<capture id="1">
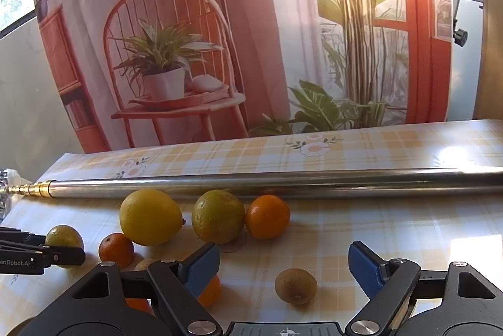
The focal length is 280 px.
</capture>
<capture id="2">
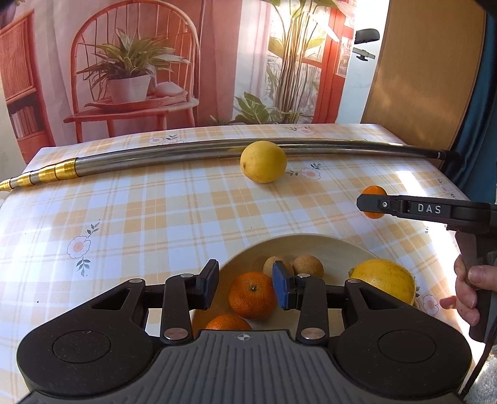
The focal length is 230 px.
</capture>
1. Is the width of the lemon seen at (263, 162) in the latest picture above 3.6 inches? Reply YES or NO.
NO
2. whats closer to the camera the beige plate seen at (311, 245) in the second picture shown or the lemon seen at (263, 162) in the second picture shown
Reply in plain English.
It's the beige plate.
